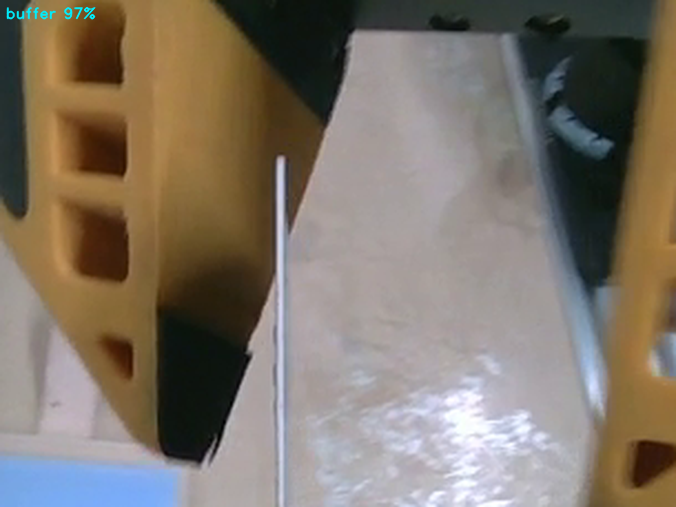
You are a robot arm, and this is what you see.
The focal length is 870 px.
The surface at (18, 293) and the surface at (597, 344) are 27cm apart.
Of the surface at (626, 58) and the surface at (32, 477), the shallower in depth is the surface at (32, 477).
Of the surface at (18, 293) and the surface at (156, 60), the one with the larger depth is the surface at (18, 293).
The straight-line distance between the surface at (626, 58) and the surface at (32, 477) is 32cm.
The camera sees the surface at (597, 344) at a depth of 41cm.
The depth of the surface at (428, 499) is 36cm.
